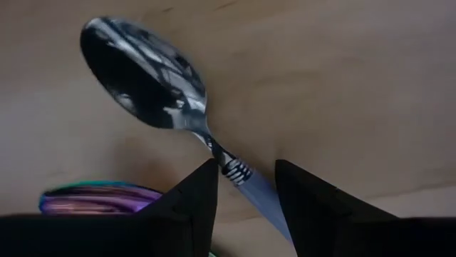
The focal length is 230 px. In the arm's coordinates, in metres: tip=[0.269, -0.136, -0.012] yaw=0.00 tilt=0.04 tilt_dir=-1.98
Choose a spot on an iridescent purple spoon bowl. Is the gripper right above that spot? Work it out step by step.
Iridescent purple spoon bowl: at (100, 200)
Going straight down, the gripper lands at: (250, 170)
Error right in the image ≈ -0.074 m
Error up in the image ≈ -0.015 m
Image right, in the arm's axes = (cos(yaw), sin(yaw)) = (cos(0.00), sin(0.00)) = (1.000, 0.000)
Image up, in the arm's axes = (-sin(yaw), cos(yaw)) = (0.000, 1.000)
Move = error right × image right + error up × image up = -0.074 × (1.000, 0.000) + (-0.015) × (0.000, 1.000) = (-0.074, -0.015) m
Goal = tip + move = (0.269, -0.136) + (-0.074, -0.015) = (0.195, -0.151) m
Distance to move = √((-0.074)² + (-0.015)²) = 0.076 m
Lined up (within 0.02 m)? 0.076 ≥ 0.02, so no
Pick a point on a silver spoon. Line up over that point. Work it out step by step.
Silver spoon: at (146, 75)
Going straight down, the gripper lands at: (250, 170)
Error right in the image ≈ -0.041 m
Error up in the image ≈ 0.045 m
Image right, in the arm's axes = (cos(yaw), sin(yaw)) = (cos(0.00), sin(0.00)) = (1.000, 0.000)
Image up, in the arm's axes = (-sin(yaw), cos(yaw)) = (0.000, 1.000)
Move = error right × image right + error up × image up = -0.041 × (1.000, 0.000) + 0.045 × (0.000, 1.000) = (-0.041, 0.045) m
Goal = tip + move = (0.269, -0.136) + (-0.041, 0.045) = (0.228, -0.091) m
Distance to move = √((-0.041)² + 0.045²) = 0.061 m
Already lined up (within 0.02 m)? 0.061 ≥ 0.02, so no
